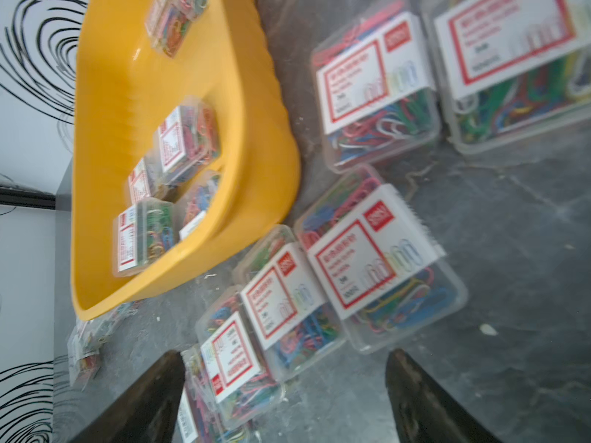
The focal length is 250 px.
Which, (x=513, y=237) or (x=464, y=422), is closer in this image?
(x=464, y=422)

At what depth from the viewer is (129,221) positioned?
0.658ft

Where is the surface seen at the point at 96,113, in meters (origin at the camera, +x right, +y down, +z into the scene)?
(-0.243, -0.122, 0.290)

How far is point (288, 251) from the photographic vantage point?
0.447 ft

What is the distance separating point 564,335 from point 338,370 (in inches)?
3.73

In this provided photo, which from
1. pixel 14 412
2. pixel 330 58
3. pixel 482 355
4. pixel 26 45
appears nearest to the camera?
pixel 482 355

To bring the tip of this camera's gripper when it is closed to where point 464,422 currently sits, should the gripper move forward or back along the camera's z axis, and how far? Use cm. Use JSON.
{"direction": "back", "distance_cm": 3.2}

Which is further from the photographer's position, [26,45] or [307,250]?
[26,45]

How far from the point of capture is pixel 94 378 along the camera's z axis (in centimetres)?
35.7

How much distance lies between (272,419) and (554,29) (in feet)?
0.72

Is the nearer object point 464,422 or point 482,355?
point 464,422

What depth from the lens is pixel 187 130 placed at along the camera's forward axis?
210 millimetres

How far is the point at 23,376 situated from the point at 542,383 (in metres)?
0.84

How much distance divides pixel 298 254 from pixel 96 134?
0.995 ft

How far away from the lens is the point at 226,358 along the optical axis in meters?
0.16

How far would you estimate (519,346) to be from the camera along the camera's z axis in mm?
99

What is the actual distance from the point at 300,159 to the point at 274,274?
74 mm

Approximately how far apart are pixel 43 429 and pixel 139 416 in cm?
74.6

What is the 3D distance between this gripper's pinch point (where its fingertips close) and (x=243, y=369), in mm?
67

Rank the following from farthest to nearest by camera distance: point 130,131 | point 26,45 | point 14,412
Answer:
point 14,412
point 26,45
point 130,131

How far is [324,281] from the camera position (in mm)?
122

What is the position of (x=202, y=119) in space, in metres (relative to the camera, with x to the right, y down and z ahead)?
(-0.081, -0.082, 0.211)

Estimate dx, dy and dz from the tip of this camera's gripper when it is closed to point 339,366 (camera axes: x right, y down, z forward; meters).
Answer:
(0.028, 0.025, 0.044)

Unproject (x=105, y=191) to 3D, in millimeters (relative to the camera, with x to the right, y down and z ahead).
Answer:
(-217, -32, 271)

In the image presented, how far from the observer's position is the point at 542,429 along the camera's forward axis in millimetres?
94

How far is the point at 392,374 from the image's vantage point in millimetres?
93

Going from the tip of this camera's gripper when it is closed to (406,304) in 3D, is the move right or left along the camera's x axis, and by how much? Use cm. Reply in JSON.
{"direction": "right", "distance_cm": 5.1}
